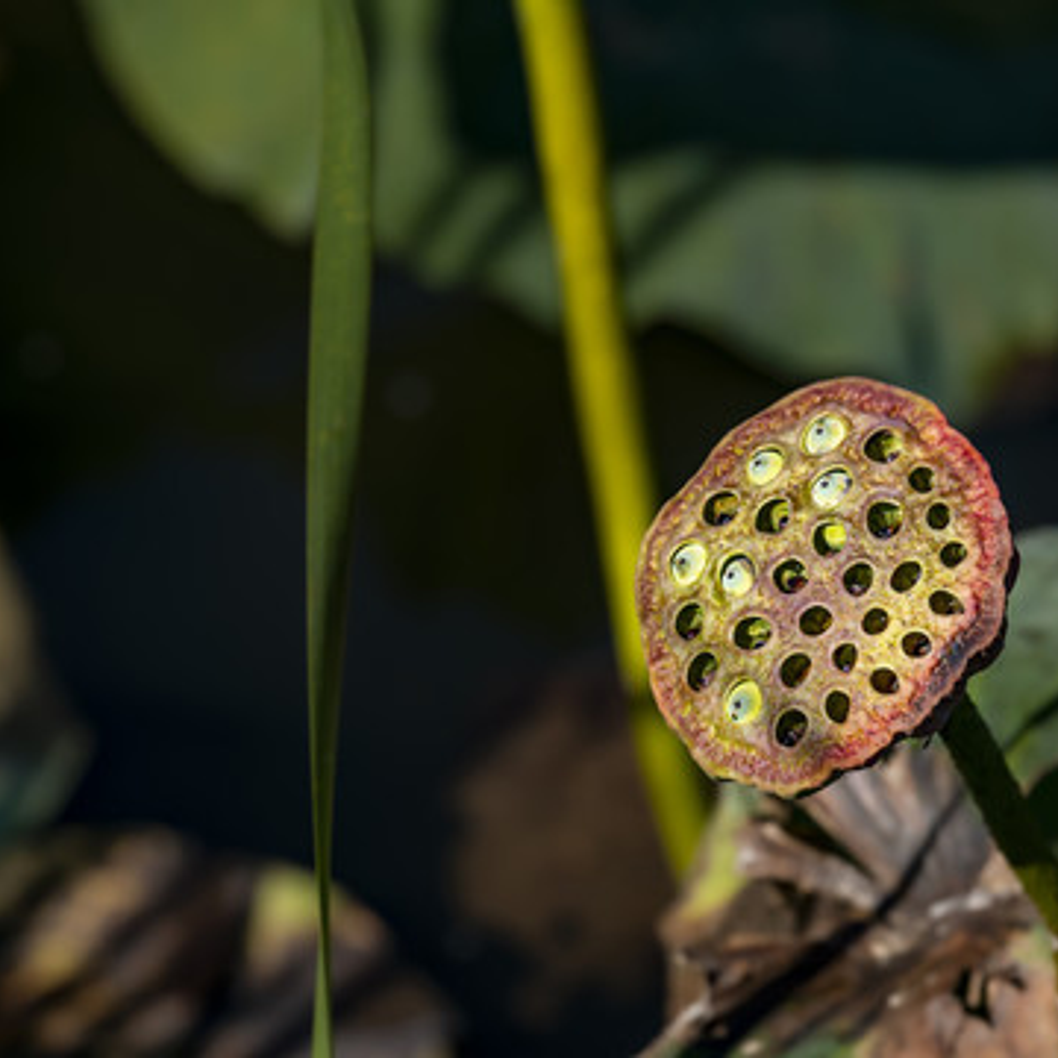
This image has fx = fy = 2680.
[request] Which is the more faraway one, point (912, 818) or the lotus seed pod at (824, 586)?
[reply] point (912, 818)
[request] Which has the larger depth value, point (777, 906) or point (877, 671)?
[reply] point (777, 906)
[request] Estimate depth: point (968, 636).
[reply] 60.7 cm
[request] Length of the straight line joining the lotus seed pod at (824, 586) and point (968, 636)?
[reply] 3.7 cm
